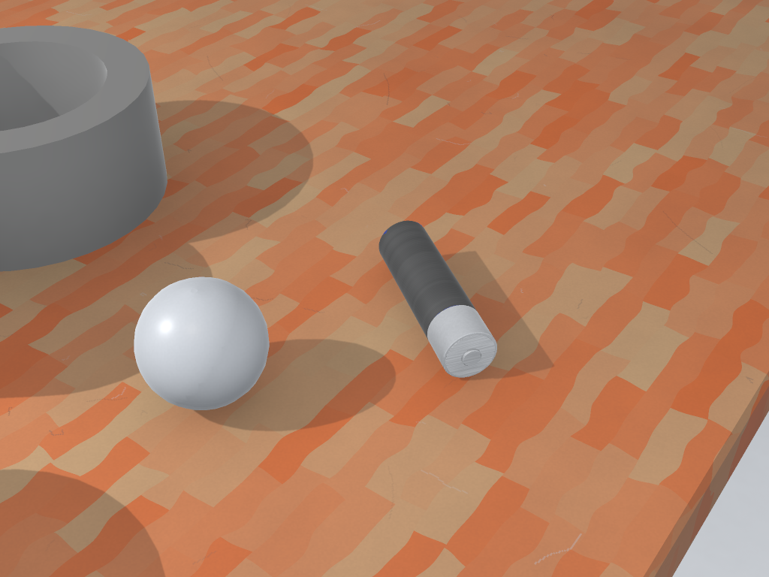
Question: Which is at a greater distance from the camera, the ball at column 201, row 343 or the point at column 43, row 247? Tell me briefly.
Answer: Probably the point at column 43, row 247.

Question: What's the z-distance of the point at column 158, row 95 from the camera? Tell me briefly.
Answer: Approximately 46.6 centimetres.

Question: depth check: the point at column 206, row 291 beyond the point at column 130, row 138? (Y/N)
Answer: N

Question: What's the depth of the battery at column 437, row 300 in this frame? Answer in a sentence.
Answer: It's roughly 31.4 centimetres from the lens.

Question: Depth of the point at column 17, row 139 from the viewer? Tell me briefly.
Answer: 33.6 centimetres or so.

